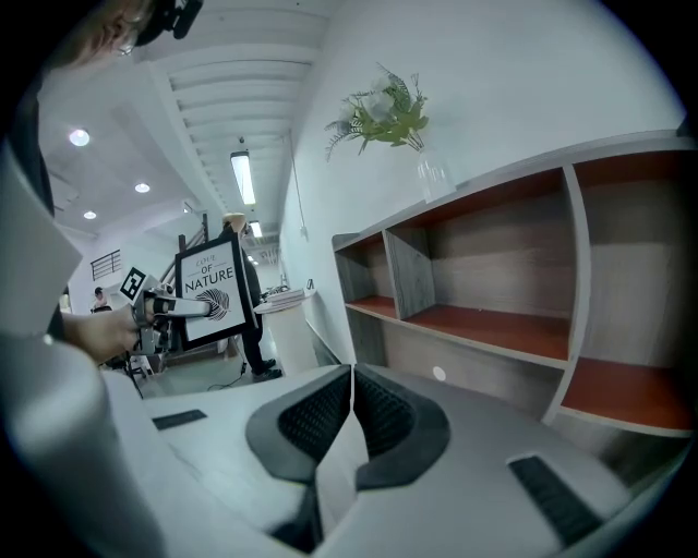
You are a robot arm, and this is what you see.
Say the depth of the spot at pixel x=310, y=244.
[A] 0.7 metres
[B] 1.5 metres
B
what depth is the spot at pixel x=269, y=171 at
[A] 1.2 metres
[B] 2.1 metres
B
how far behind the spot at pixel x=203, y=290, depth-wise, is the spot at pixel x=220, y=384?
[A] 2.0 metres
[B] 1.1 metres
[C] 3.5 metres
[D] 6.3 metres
B
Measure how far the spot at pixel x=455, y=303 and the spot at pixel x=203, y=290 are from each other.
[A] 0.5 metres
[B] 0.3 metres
A
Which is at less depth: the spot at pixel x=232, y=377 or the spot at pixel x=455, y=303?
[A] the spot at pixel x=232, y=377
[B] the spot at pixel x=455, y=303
B
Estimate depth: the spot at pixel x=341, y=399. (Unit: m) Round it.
0.1 metres.
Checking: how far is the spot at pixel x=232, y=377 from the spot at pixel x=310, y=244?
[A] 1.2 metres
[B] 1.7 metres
B
